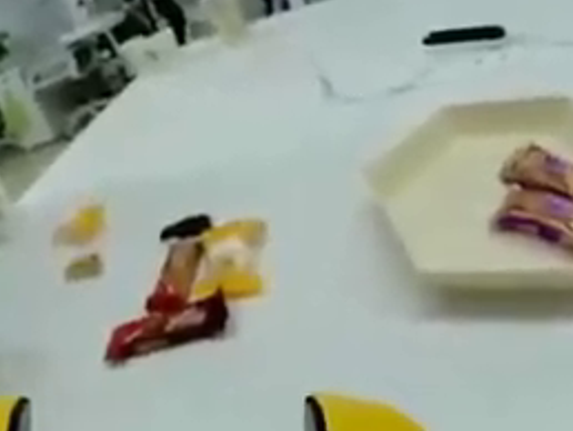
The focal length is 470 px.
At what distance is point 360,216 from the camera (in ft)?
1.207

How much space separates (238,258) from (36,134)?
12.098 ft

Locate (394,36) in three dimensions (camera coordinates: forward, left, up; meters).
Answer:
(0.677, -0.176, 0.266)

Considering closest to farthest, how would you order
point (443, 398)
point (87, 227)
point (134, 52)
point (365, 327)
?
1. point (443, 398)
2. point (365, 327)
3. point (87, 227)
4. point (134, 52)

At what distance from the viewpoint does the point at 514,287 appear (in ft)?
0.829

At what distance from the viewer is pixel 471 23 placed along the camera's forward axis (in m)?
0.624

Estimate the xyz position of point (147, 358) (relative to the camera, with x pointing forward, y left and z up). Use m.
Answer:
(0.309, 0.093, -0.102)

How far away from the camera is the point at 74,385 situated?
0.301 meters

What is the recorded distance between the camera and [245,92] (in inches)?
26.85

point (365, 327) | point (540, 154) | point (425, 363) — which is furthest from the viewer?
point (540, 154)

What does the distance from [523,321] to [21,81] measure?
3830 mm

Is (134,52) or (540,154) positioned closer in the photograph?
(540,154)

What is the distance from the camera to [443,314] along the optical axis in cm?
26.9

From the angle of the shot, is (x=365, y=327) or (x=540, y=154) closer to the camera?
(x=365, y=327)

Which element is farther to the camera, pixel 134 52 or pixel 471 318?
pixel 134 52

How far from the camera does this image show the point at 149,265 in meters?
0.401

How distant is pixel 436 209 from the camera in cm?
33.9

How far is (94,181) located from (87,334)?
0.315 m

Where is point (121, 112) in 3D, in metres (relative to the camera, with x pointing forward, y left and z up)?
(0.842, 0.312, 0.198)

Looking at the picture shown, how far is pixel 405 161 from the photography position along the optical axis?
1.209 feet

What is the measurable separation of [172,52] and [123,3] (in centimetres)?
325.0

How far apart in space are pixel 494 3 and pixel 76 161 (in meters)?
0.736

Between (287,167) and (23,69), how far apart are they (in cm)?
361.5
